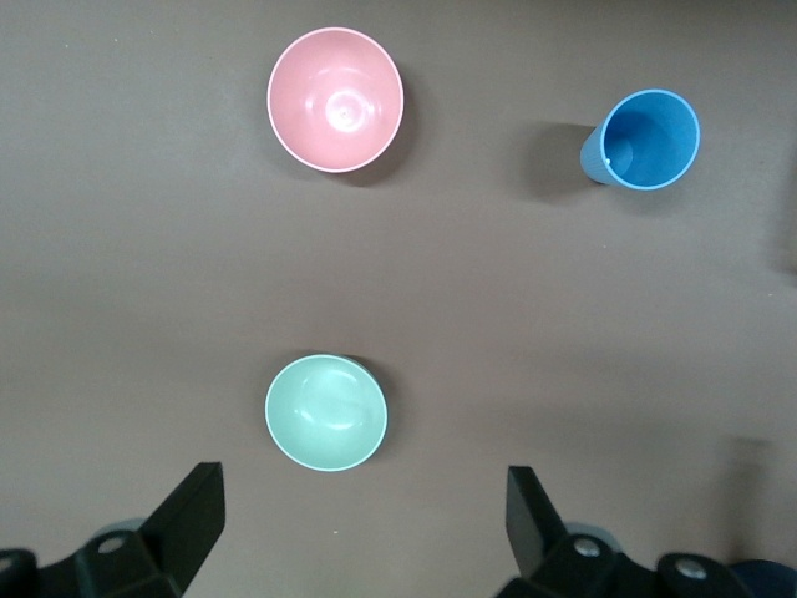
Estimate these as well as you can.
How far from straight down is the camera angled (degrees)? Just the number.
10
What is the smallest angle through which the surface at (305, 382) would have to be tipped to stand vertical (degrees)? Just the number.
57
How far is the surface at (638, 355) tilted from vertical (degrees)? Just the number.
90
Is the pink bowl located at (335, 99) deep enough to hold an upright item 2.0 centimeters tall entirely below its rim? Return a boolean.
True
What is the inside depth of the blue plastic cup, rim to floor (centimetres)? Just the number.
10.1
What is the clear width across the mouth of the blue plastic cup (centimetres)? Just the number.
7.7
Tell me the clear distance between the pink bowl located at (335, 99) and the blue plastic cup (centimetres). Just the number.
17.6
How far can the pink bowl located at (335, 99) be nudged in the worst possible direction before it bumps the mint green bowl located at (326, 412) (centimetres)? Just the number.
20.2
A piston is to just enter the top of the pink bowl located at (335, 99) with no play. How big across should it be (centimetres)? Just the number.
12.6
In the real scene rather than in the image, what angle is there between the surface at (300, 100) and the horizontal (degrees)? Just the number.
44
